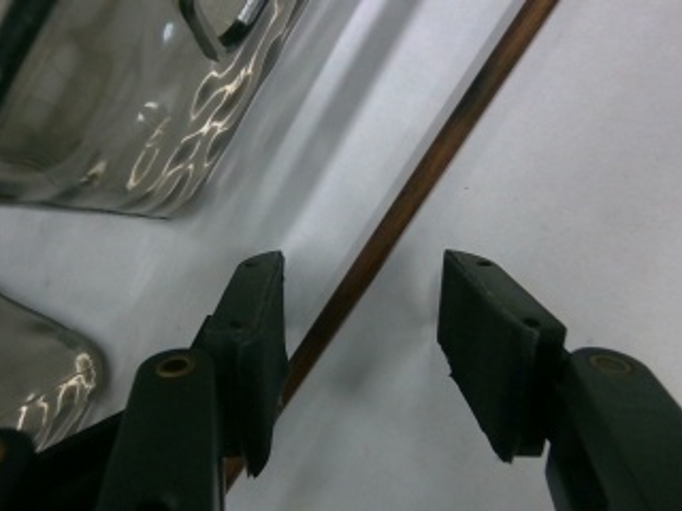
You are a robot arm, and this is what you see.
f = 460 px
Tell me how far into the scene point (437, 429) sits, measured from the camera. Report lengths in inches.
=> 4.7
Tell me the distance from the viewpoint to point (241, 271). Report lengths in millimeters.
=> 90
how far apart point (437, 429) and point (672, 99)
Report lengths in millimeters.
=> 101
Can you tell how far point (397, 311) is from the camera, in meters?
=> 0.116
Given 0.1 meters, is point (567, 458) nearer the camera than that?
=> Yes
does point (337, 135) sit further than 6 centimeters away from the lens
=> Yes
